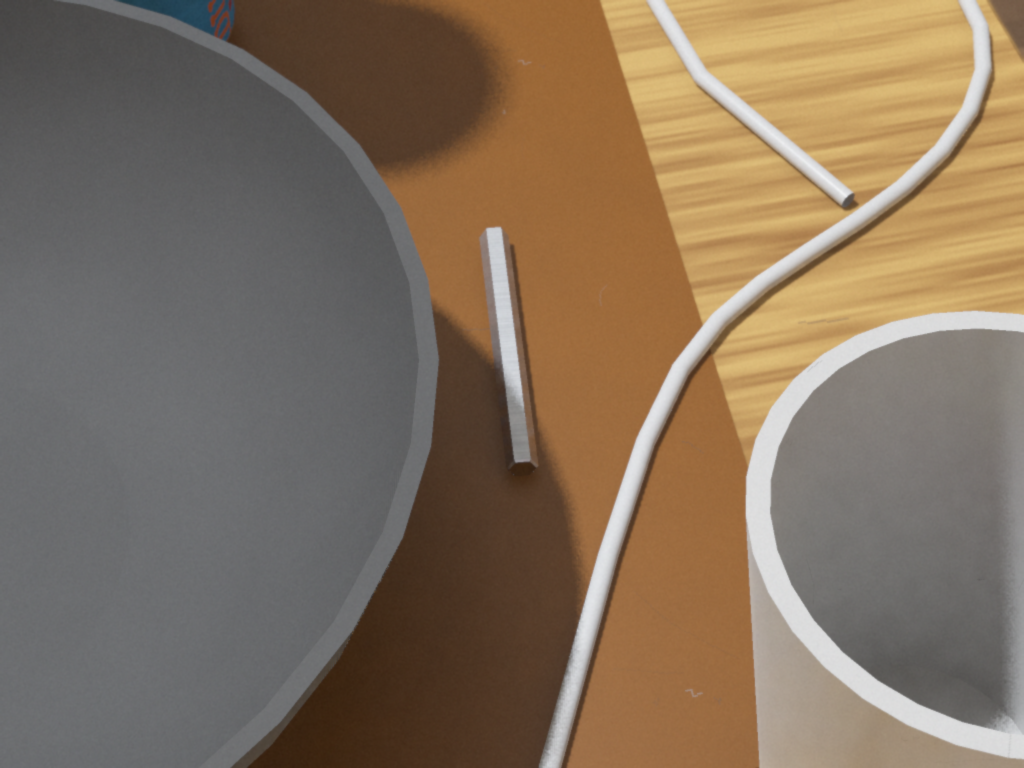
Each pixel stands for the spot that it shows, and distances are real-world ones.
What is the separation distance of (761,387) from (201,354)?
4.05 inches

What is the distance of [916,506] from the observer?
26.3cm

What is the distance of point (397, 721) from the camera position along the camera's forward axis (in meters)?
0.290

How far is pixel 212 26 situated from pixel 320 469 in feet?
0.402

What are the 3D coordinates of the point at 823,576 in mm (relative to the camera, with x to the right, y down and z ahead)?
(46, 29, 266)

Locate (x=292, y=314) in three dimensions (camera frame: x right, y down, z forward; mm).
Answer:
(-38, -12, 313)

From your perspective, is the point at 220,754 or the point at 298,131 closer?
the point at 220,754

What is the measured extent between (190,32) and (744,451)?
0.406ft

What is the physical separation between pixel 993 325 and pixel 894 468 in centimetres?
2.8

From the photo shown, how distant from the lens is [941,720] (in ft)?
0.667

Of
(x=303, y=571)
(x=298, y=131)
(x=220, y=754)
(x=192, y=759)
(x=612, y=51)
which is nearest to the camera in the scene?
(x=220, y=754)

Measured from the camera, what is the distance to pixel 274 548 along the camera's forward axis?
293mm

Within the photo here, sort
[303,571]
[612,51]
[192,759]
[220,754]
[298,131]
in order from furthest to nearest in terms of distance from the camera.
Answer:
[612,51], [298,131], [303,571], [192,759], [220,754]

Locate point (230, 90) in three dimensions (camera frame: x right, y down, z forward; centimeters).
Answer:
(-5.0, -5.2, 31.6)

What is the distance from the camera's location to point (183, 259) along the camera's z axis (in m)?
0.328

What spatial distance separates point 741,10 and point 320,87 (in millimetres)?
95

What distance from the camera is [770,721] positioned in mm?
244

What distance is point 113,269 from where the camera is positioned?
0.333 m

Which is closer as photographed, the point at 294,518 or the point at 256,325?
the point at 294,518

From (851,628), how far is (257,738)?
0.100 meters

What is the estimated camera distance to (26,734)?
0.930ft

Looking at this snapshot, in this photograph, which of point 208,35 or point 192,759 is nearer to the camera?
point 192,759

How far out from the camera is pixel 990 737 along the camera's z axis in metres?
0.202
